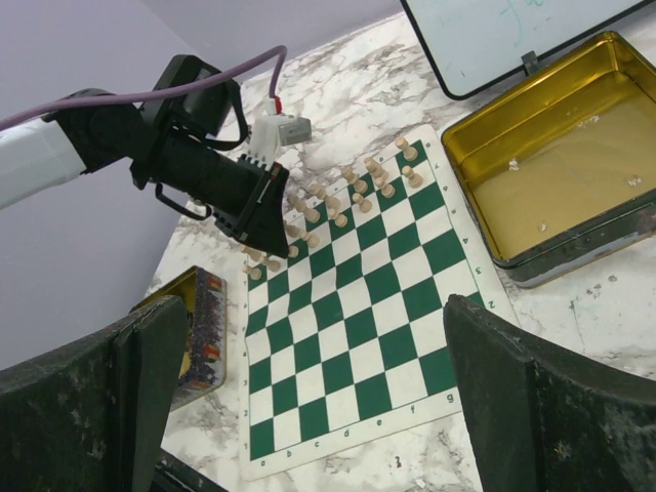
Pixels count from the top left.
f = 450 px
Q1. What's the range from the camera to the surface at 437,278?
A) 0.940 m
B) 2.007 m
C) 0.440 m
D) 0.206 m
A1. C)

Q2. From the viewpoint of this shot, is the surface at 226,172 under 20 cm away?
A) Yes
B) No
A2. B)

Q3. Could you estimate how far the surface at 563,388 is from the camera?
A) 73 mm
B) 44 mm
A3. A)

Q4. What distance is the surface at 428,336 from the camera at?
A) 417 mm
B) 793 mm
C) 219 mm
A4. A)

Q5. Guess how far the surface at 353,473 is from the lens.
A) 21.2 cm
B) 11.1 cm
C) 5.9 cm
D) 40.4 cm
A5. D)

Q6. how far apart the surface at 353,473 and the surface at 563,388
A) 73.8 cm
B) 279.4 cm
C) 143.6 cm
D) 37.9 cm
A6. D)

